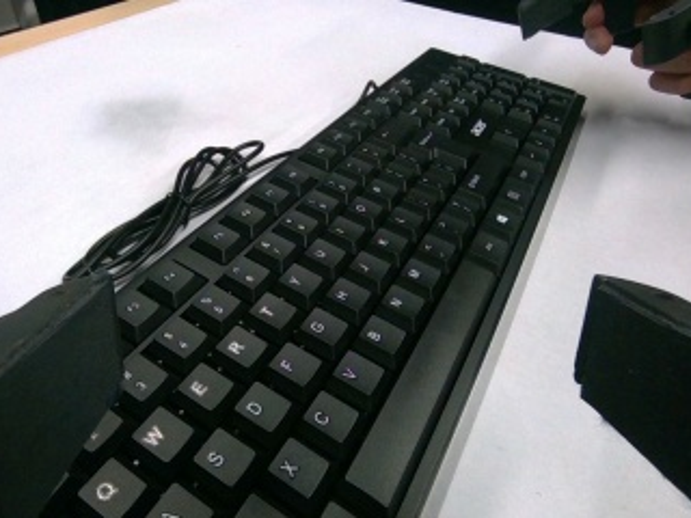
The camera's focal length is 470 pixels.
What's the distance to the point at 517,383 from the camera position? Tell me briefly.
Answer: Depth: 18.9 cm.
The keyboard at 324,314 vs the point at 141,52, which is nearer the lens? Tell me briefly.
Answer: the keyboard at 324,314
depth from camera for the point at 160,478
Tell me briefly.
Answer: That's 12.9 cm.
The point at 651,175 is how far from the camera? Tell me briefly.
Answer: Its depth is about 32.0 cm.
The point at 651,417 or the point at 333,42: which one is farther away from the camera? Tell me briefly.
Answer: the point at 333,42
